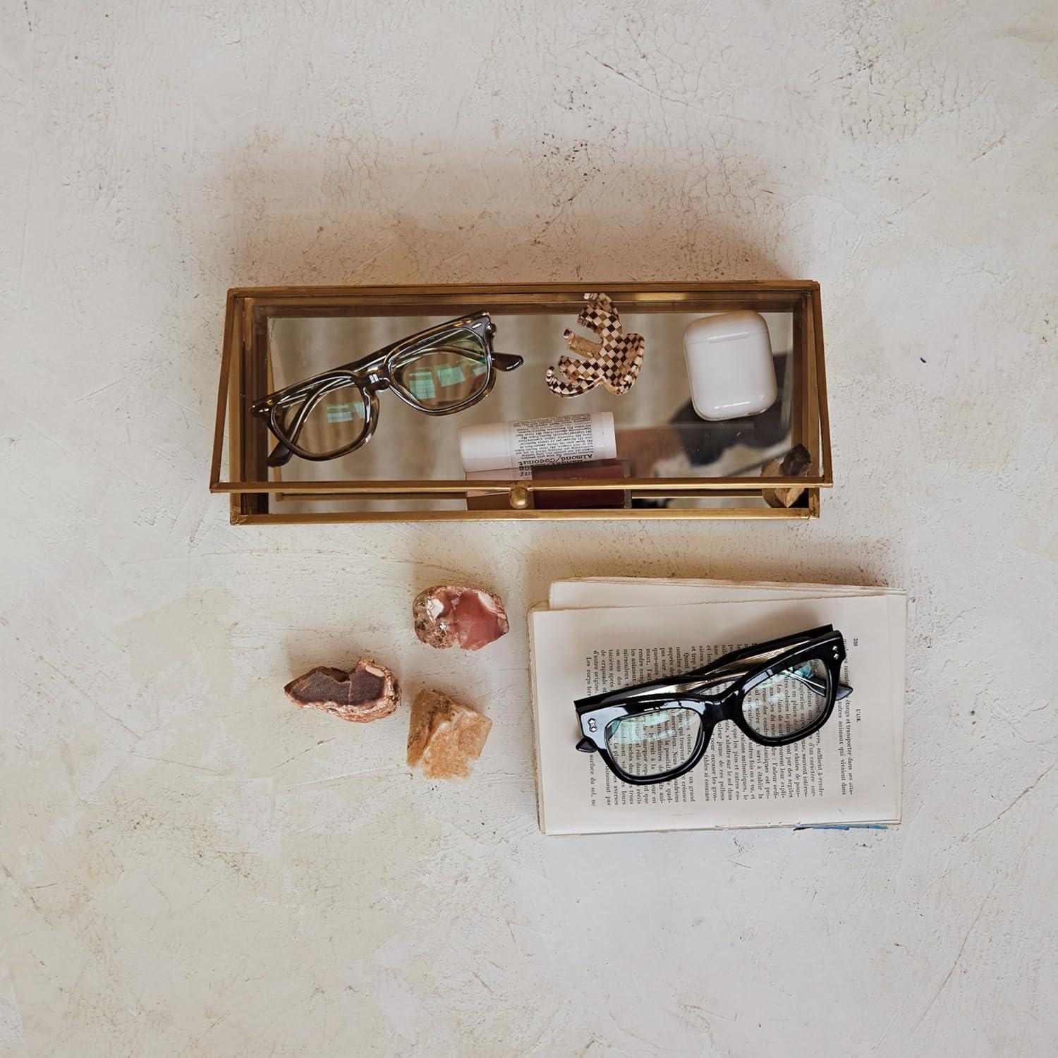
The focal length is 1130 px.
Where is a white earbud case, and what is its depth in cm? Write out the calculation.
Location: (730, 365)
Endpoints: (725, 312), (736, 418)
Apparent span = √((736 - 725)² + (418 - 312)²) = 107 px
Actual span ≈ 5.4 cm
Depth = focal length · actual span / apparent span = 1130 · 5.4 / 107 = 57.0 cm
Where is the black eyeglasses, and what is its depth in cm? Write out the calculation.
Location: (716, 696)
Endpoints: (579, 749), (841, 664)
Apparent span = √((841 - 579)² + (749 - 664)²) = 275 px
Actual span ≈ 14.2 cm
Depth = focal length · actual span / apparent span = 1130 · 14.2 / 275 = 58.3 cm
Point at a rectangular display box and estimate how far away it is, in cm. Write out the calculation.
Location: (527, 330)
Endpoints: (218, 406), (823, 402)
Apparent span = √((823 - 218)² + (406 - 402)²) = 605 px
Actual span ≈ 31.1 cm
Depth = focal length · actual span / apparent span = 1130 · 31.1 / 605 = 58.1 cm
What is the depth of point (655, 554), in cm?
61.7
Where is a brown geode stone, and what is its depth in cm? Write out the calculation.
Location: (348, 691)
Endpoints: (283, 689), (399, 693)
Apparent span = √((399 - 283)² + (693 - 689)²) = 116 px
Actual span ≈ 6.1 cm
Depth = focal length · actual span / apparent span = 1130 · 6.1 / 116 = 59.4 cm
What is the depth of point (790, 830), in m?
0.618
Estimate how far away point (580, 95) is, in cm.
62.3
